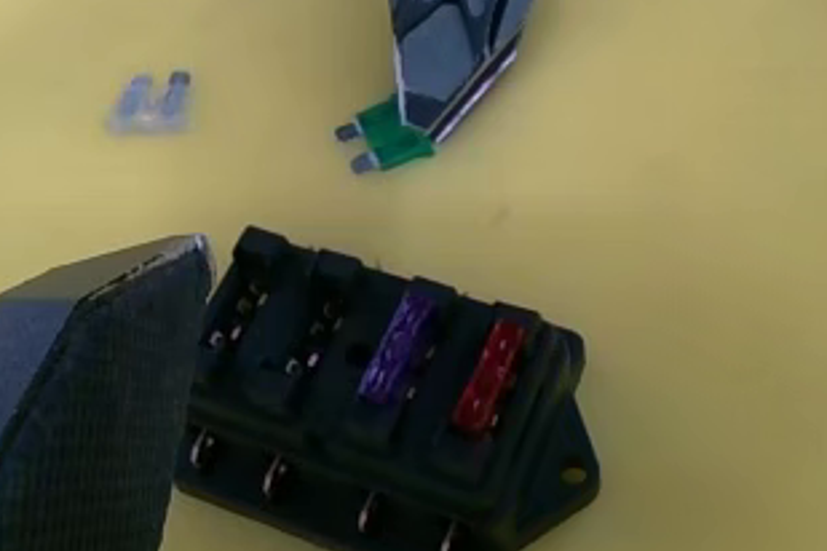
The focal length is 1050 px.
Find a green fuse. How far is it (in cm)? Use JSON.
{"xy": [376, 124], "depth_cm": 22.9}
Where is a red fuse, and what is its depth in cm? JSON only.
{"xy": [477, 410], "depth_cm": 15.9}
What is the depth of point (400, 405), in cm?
16.4
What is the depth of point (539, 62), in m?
0.241
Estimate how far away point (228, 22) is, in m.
0.254
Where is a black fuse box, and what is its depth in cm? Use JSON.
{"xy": [381, 415], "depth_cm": 16.1}
